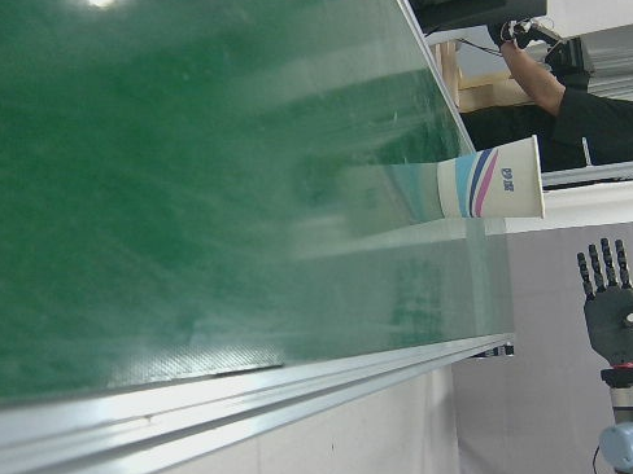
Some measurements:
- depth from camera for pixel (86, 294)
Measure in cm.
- 11.8 cm
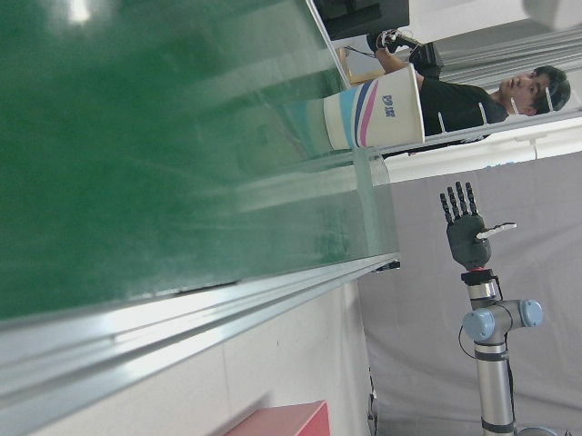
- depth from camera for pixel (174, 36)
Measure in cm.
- 14.3 cm
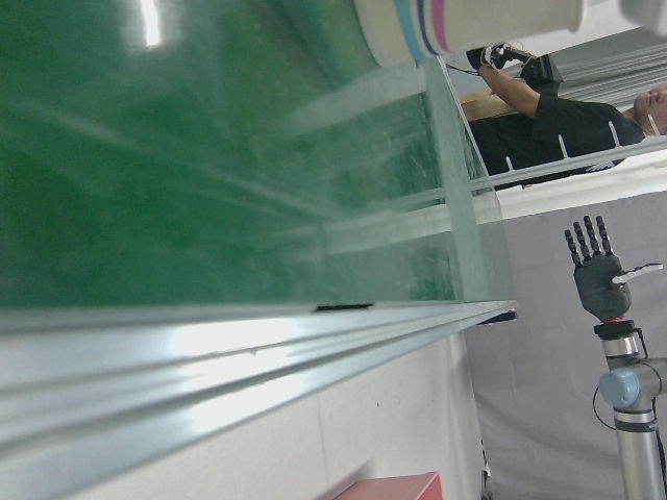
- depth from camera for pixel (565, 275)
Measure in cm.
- 149.8 cm
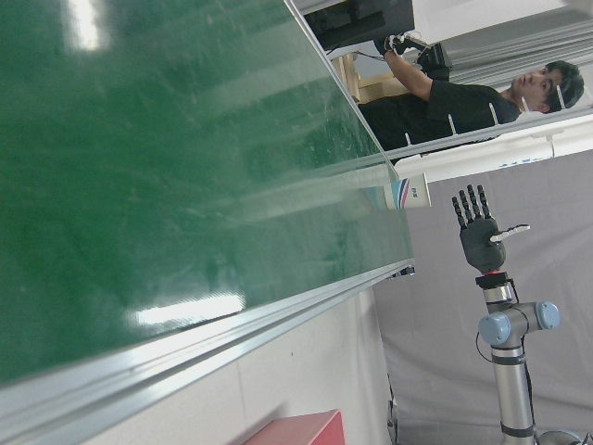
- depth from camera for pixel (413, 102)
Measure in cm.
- 179.9 cm
